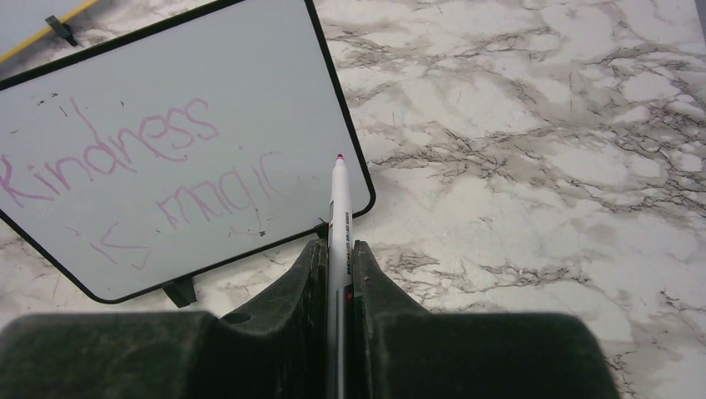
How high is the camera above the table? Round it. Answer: 36 cm
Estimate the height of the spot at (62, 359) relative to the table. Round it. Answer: 33 cm
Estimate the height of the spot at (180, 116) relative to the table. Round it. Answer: 14 cm
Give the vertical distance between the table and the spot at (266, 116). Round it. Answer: 13 cm
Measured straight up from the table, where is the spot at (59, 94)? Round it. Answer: 18 cm
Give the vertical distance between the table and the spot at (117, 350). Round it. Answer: 33 cm
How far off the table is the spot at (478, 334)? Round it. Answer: 33 cm
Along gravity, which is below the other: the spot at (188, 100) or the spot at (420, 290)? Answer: the spot at (420, 290)
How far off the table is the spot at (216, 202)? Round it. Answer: 8 cm
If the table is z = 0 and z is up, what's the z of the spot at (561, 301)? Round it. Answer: 0 cm
